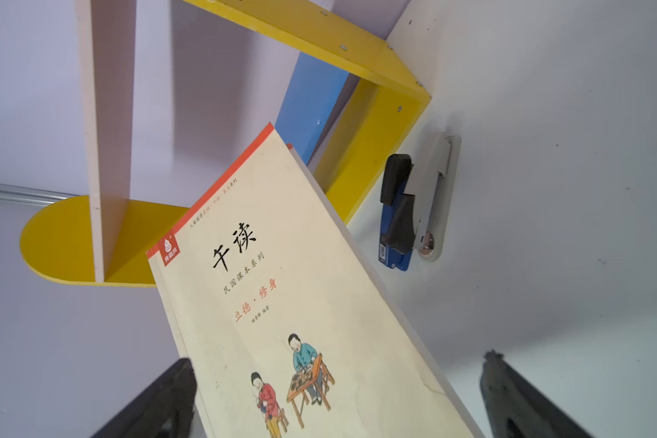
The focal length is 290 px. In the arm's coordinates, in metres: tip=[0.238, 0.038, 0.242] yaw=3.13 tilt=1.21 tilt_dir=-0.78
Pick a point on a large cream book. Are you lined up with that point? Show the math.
Large cream book: at (323, 396)
Where the gripper would land if lowered vertically: (644, 331)
Offset right in the image ≈ -0.090 m
Offset up in the image ≈ -0.035 m
Image right, in the arm's axes = (cos(yaw), sin(yaw)) = (cos(3.13), sin(3.13)) = (-1.000, 0.012)
Image up, in the arm's axes = (-sin(yaw), cos(yaw)) = (-0.012, -1.000)
Move = offset right × image right + offset up × image up = -0.090 × (-1.000, 0.012) + (-0.035) × (-0.012, -1.000) = (0.090, 0.034) m
New position = tip + move = (0.238, 0.038) + (0.090, 0.034) = (0.328, 0.072) m
Distance to move = √(0.090² + 0.034²) = 0.096 m
Lined up (within 0.02 m)? 0.096 ≥ 0.02, so no
